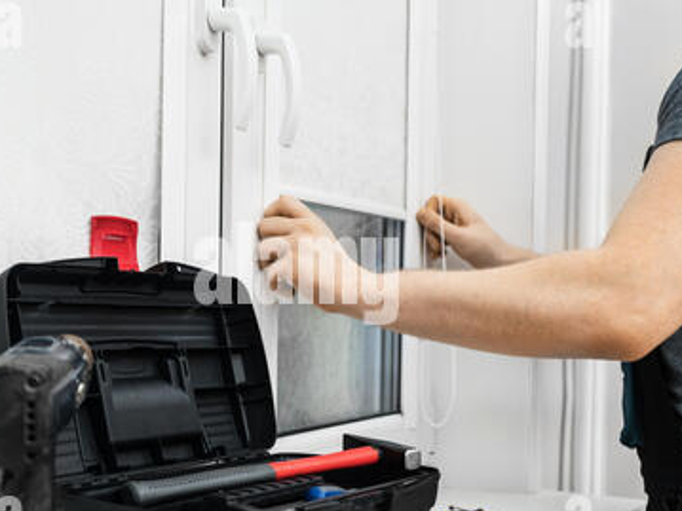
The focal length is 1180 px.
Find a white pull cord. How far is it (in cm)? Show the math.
Position in the image: (424, 342)
Edges: (434, 447), (439, 196)
Apparent size = sqrt((439 - 434)^2 + (447 - 196)^2) = 251 px
Real size: about 39.7 cm
Depth = focal length * real size / apparent size = 1180 * 39.7 / 251 = 186.6 cm
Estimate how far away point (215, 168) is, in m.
1.387
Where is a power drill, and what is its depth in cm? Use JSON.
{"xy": [25, 432], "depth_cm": 92.2}
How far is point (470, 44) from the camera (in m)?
1.875
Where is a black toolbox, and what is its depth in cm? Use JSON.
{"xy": [189, 422], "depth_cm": 121.6}
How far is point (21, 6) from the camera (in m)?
1.179
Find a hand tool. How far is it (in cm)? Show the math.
Position in the image: (246, 475)
Edges: (130, 494), (380, 454)
Apparent size = sqrt((380 - 130)^2 + (494 - 454)^2) = 253 px
Real size: about 23.9 cm
Depth = focal length * real size / apparent size = 1180 * 23.9 / 253 = 111.5 cm
